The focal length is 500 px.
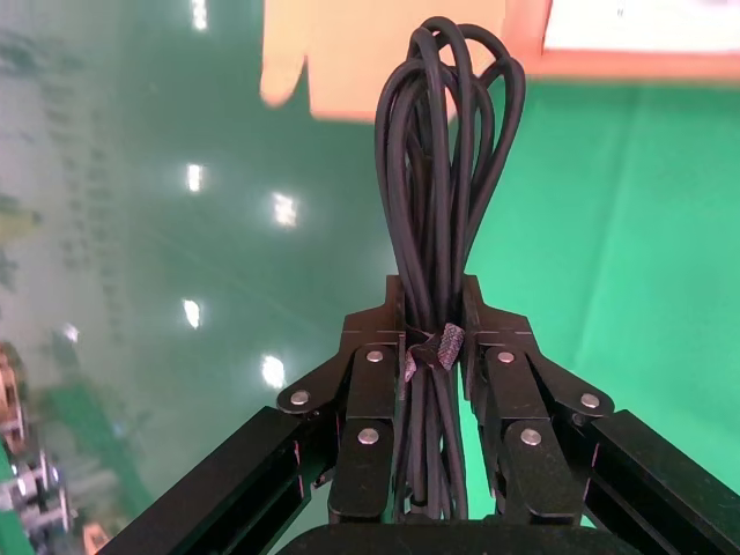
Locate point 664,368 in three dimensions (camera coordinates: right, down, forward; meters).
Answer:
(0.194, 0.060, 0.316)

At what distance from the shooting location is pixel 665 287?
307 millimetres

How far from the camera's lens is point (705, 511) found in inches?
2.99

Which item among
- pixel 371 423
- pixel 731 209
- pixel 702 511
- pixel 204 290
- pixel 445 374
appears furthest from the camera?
pixel 204 290

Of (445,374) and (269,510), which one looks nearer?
(269,510)

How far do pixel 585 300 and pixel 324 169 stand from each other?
0.274 metres

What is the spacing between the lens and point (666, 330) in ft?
1.020

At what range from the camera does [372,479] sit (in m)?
0.084

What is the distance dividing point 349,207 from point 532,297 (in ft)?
0.643

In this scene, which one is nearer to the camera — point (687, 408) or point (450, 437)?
point (450, 437)

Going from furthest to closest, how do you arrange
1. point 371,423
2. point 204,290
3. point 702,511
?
point 204,290
point 371,423
point 702,511

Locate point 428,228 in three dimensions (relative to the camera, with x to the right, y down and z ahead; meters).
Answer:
(0.018, -0.015, 0.149)

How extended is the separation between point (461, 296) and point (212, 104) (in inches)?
21.38

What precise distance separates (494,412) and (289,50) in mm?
444

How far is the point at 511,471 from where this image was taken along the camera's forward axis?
8.6 centimetres

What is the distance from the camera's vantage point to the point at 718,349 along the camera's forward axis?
29.2 cm

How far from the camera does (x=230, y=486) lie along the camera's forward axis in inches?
3.38

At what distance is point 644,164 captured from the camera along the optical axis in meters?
0.302

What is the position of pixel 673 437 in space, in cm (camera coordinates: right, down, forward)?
(20.2, 10.7, 31.9)

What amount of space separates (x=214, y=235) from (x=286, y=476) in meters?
0.600

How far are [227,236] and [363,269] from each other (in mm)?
237

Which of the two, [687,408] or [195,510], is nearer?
[195,510]

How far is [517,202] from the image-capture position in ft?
1.200
